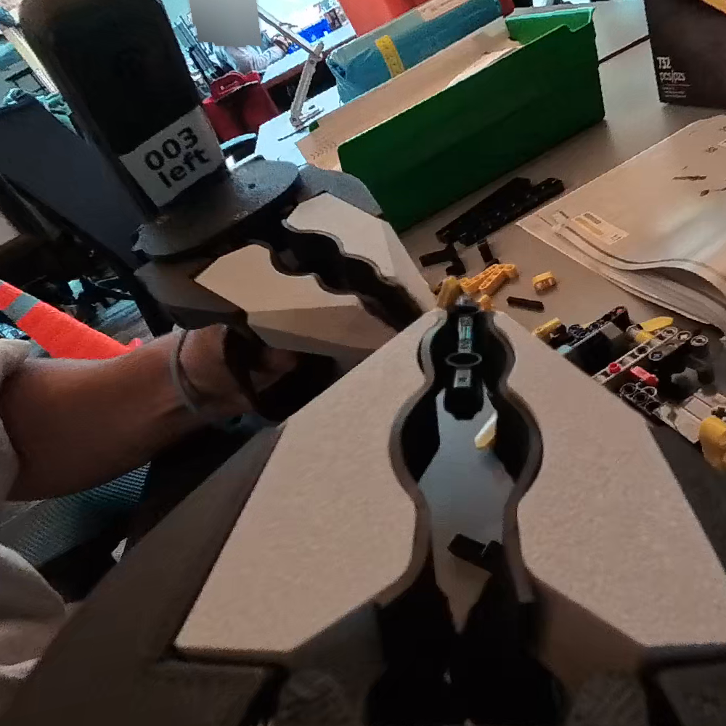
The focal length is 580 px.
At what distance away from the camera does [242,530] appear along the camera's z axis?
0.268 ft

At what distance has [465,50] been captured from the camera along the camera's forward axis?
2.318 feet

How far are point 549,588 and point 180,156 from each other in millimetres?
251

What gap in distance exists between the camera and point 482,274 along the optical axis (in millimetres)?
430

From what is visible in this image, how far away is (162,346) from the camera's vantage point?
1.260 ft

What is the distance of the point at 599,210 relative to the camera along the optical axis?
430mm

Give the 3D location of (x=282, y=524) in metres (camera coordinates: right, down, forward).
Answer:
(-0.010, 0.022, 0.081)

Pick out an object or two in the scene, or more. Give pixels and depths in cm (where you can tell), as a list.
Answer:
- green bin (478,125): 55.7 cm
- part-built car chassis (680,382)

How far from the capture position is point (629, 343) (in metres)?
0.271

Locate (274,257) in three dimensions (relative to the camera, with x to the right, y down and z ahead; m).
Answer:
(-0.028, -0.037, 0.218)

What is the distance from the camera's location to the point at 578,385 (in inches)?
3.95

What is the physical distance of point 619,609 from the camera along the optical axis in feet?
0.204

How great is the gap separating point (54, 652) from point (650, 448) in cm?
8.1
